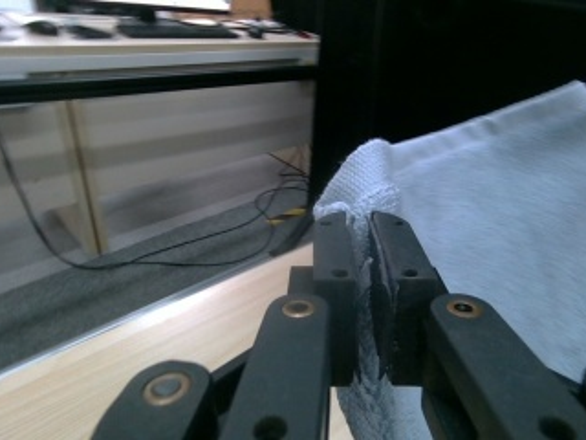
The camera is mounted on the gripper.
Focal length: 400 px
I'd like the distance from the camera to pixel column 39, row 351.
Looks like 118.6 centimetres.
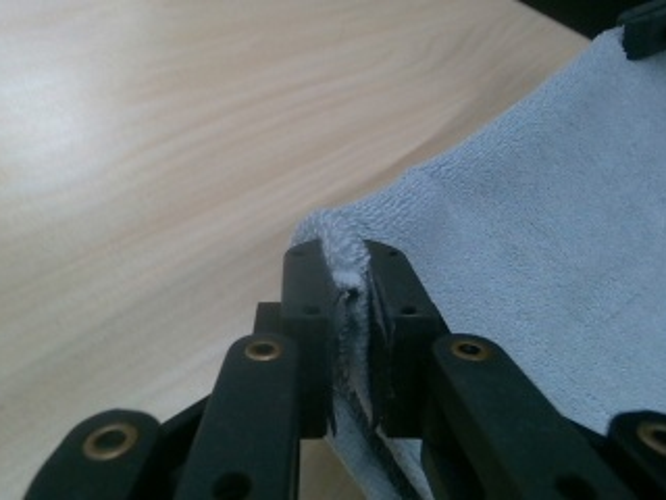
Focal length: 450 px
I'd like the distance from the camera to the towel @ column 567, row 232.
Looks like 25.0 centimetres.
